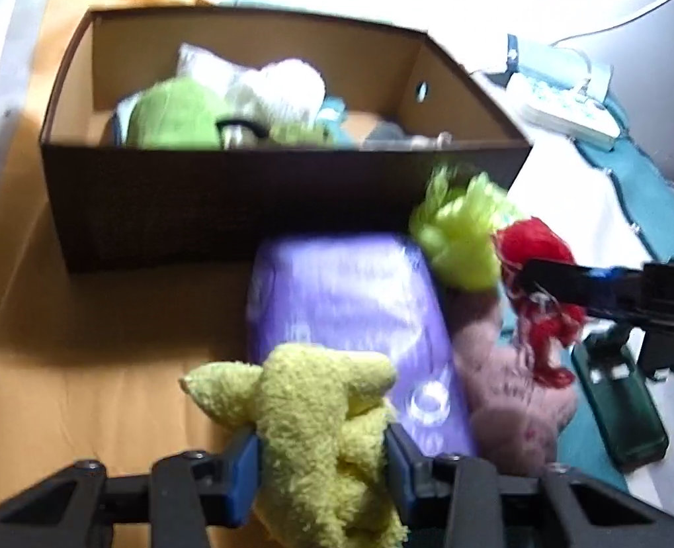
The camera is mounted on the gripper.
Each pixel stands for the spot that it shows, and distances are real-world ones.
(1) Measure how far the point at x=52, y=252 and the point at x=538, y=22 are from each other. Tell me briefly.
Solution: 769 mm or so.
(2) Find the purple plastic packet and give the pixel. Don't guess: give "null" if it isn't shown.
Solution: x=350, y=304
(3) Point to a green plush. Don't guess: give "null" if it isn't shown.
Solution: x=178, y=119
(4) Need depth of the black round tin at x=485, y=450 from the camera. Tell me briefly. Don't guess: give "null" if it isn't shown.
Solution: null
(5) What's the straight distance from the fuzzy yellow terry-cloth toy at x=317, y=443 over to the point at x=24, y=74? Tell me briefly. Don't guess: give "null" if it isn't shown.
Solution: I get 492 mm.
